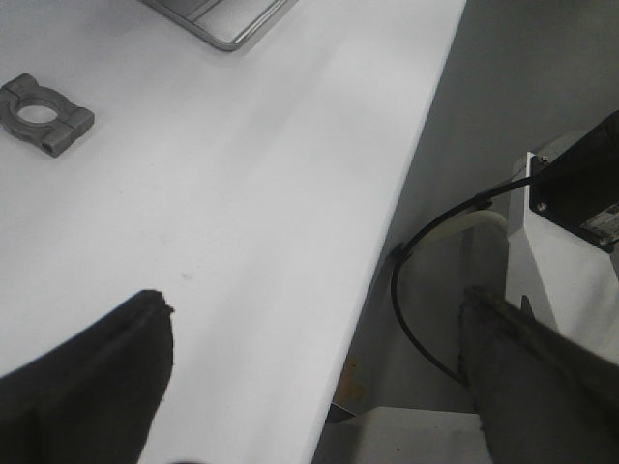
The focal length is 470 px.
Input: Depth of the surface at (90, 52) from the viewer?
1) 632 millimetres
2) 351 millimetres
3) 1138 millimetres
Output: 2) 351 millimetres
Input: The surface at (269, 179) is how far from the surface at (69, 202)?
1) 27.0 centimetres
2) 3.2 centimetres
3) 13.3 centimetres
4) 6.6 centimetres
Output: 3) 13.3 centimetres
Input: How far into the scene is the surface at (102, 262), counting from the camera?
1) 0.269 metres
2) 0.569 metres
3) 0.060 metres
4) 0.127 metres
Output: 1) 0.269 metres
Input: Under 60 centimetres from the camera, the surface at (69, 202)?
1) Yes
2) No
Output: 1) Yes
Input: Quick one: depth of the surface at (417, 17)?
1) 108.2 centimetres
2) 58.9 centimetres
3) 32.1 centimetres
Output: 2) 58.9 centimetres
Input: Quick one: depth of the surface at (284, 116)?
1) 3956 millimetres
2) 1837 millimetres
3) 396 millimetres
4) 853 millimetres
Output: 3) 396 millimetres
